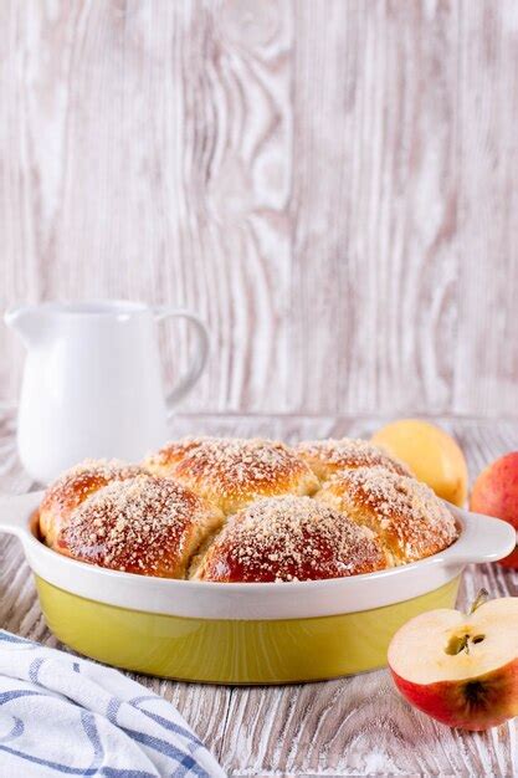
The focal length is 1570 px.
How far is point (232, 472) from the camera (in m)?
0.90
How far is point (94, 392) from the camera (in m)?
1.13
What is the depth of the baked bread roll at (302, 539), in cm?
80.4
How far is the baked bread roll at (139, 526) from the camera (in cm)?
82.9
